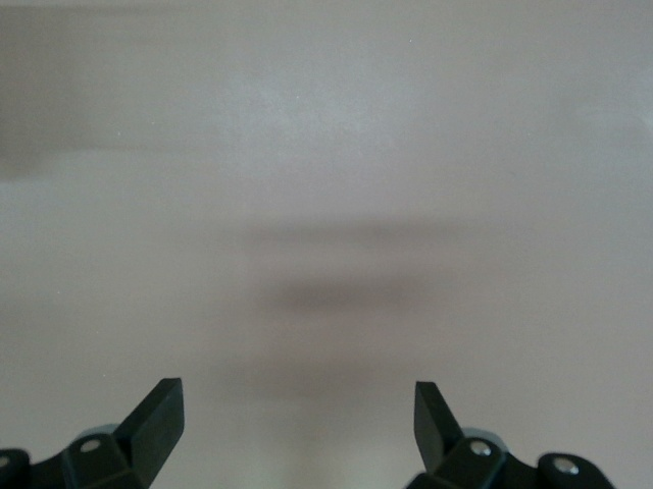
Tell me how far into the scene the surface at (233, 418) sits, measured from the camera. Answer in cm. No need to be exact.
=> 60 centimetres.
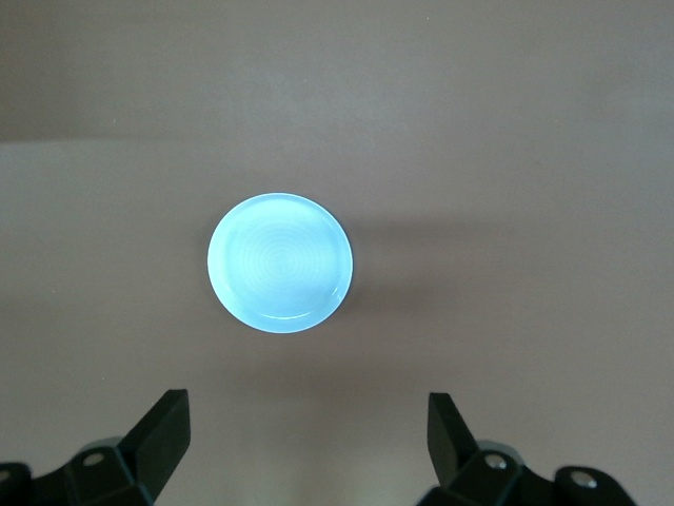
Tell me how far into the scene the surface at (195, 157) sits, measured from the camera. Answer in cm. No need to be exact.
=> 51 centimetres.
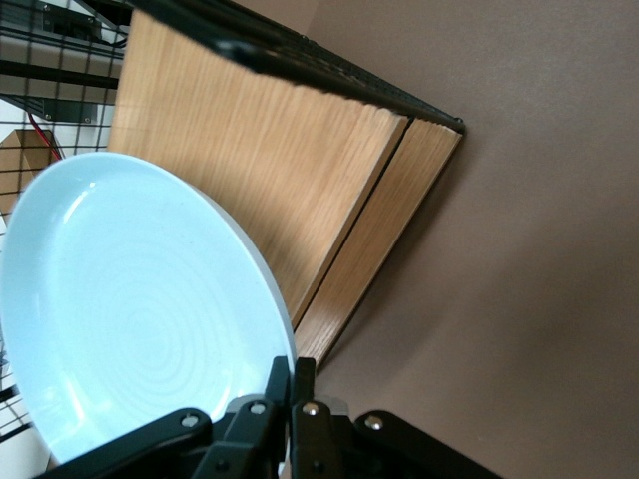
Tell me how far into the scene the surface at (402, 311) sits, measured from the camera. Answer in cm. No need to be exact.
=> 34 centimetres.
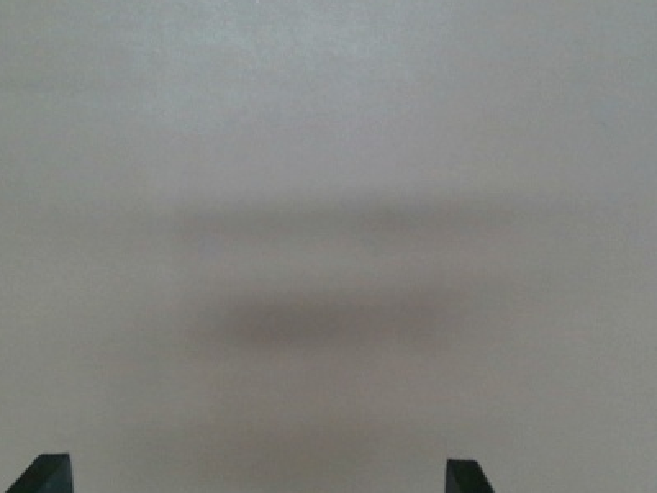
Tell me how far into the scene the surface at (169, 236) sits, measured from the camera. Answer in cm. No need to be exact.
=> 54 centimetres.
